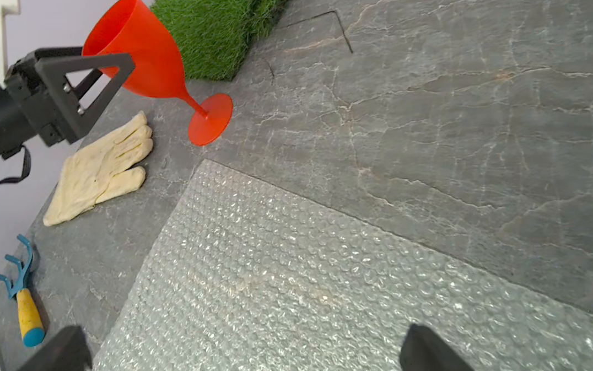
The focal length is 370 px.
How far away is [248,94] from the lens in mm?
450

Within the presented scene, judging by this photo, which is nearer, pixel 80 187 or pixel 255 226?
pixel 255 226

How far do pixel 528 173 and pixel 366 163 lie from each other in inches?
4.35

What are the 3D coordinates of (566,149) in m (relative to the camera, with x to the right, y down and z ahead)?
(0.169, -0.024, 0.264)

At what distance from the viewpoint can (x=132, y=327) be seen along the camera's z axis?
39.1 cm

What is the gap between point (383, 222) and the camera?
11.98 inches

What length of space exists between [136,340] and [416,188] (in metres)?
0.307

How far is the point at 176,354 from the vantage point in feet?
1.156

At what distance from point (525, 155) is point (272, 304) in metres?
0.211

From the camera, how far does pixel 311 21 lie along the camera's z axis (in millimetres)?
443

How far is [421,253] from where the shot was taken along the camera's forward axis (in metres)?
0.281

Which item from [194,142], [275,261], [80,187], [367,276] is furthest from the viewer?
[80,187]

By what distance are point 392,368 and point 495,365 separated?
2.28 inches

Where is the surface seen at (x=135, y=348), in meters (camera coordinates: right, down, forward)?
(-0.167, 0.154, 0.379)

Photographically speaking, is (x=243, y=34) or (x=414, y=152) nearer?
(x=414, y=152)

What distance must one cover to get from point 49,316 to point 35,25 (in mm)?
461

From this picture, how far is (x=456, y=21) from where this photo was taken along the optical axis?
341 mm

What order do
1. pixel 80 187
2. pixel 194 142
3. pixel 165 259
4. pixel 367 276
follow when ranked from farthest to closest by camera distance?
pixel 80 187
pixel 194 142
pixel 165 259
pixel 367 276

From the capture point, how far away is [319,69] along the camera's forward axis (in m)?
0.404

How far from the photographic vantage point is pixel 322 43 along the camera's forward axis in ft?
1.370

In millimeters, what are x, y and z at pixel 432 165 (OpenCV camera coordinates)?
(101, -16, 302)

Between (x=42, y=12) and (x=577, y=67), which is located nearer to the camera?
(x=577, y=67)

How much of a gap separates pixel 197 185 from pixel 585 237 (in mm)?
339
